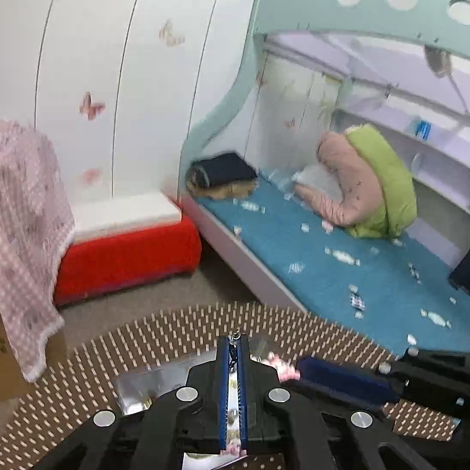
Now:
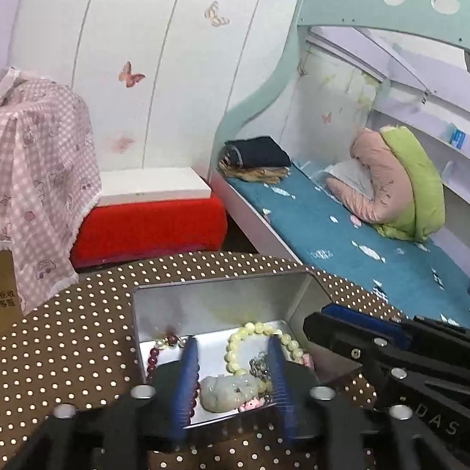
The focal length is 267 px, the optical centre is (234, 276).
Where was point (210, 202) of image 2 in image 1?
[182, 226]
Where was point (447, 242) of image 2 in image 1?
[422, 234]
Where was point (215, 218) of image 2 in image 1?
[188, 241]
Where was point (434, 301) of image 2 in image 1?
[413, 297]
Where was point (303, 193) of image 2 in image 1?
[273, 204]
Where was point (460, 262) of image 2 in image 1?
[437, 251]
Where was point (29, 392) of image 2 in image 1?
hidden
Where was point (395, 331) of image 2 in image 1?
moved
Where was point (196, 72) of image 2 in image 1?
[156, 96]
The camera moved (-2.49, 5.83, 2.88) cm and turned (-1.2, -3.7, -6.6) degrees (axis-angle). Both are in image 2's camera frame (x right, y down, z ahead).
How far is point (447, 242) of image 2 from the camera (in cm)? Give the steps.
In image 1: (422, 234)
Lens distortion: too large to triangulate
Depth ≈ 129.6 cm
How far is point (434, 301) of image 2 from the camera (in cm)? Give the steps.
In image 1: (413, 297)
Lens distortion: too large to triangulate
Depth ≈ 89.1 cm
